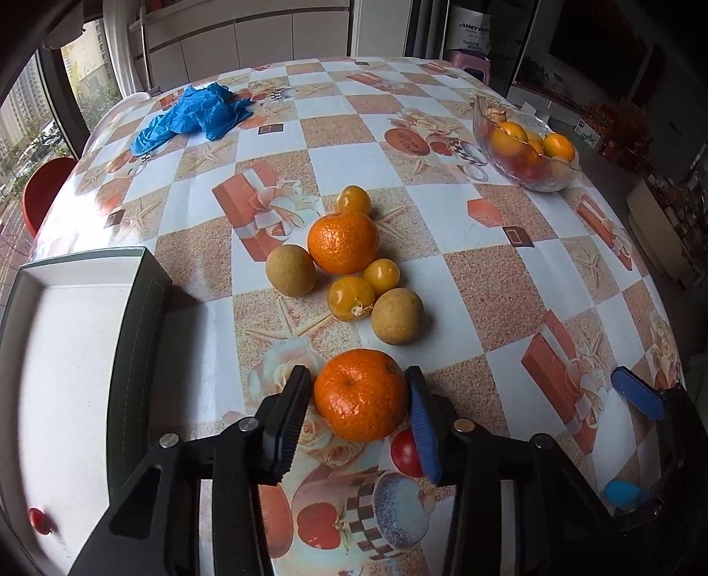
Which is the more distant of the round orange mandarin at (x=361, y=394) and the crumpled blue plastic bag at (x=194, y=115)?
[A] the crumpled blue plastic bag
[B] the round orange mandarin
A
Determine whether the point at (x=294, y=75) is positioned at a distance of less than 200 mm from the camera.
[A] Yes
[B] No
B
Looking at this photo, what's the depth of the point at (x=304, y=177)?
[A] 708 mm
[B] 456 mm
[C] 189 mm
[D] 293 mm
C
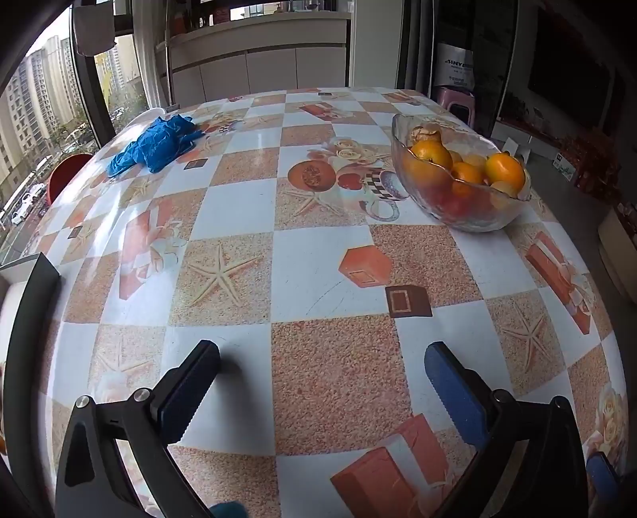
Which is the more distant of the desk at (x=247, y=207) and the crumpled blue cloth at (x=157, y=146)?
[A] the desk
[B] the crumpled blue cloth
B
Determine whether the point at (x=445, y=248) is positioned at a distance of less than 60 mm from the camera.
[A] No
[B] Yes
A
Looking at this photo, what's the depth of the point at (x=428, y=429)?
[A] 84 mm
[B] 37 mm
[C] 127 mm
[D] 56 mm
A
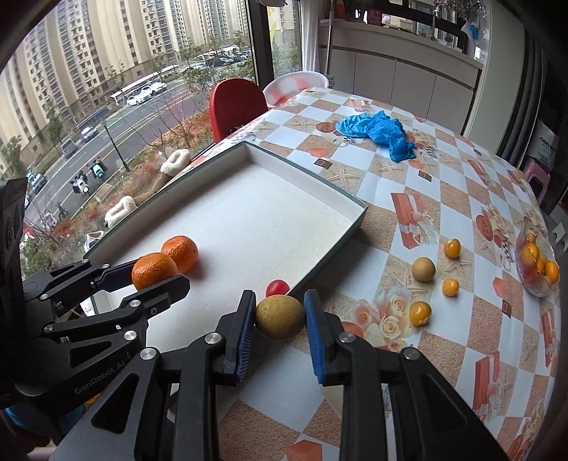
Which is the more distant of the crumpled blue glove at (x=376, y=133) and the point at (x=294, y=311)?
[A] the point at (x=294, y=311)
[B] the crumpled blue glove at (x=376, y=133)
B
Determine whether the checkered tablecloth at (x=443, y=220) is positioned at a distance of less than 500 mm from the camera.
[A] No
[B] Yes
B
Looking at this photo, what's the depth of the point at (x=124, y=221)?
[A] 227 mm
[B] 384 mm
A
